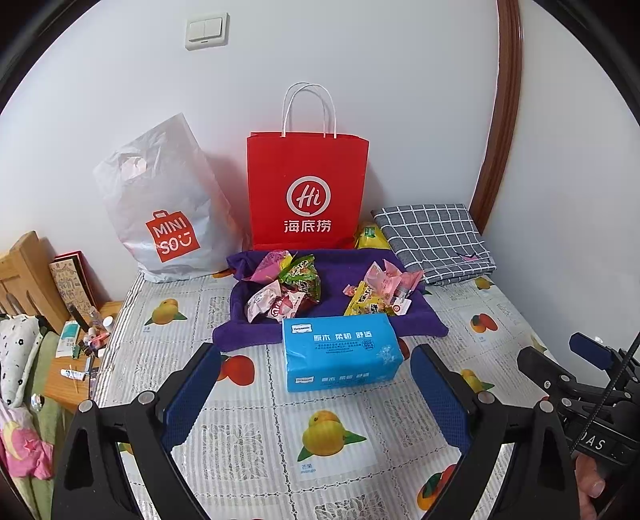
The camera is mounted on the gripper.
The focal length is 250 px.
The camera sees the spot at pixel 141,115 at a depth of 34 centimetres.
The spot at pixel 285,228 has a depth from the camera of 49 centimetres.
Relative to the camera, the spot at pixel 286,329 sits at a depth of 32 centimetres.
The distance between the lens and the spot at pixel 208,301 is 43 centimetres.
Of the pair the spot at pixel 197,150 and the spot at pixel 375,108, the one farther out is the spot at pixel 375,108.
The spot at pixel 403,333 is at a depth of 39 centimetres.
